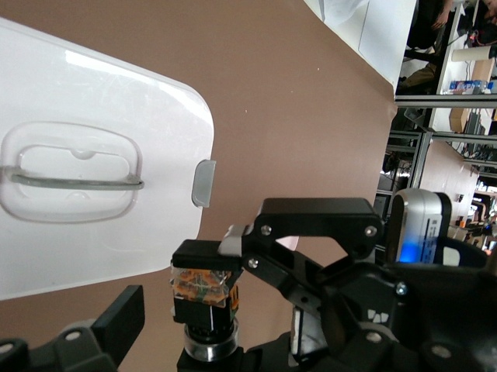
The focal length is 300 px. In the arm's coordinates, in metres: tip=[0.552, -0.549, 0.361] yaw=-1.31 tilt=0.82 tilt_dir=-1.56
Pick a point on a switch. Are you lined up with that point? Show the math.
Switch: at (203, 291)
Where the gripper would land, going straight down: (197, 281)
Gap right in the image ~ 0.002 m
Gap up in the image ~ -0.007 m
Image right, in the arm's axes = (cos(yaw), sin(yaw)) = (cos(-1.31), sin(-1.31)) = (0.258, -0.966)
Image up, in the arm's axes = (-sin(yaw), cos(yaw)) = (0.966, 0.258)
Move = gap right * image right + gap up * image up = 0.002 * (0.258, -0.966) + (-0.007) * (0.966, 0.258) = (-0.006, -0.004) m
Goal = tip + move = (0.552, -0.549) + (-0.006, -0.004) = (0.546, -0.553) m
Length of the move = sqrt((-0.006)**2 + (-0.004)**2) = 0.007 m
Lined up (within 0.02 m)? 0.007 < 0.02, so yes
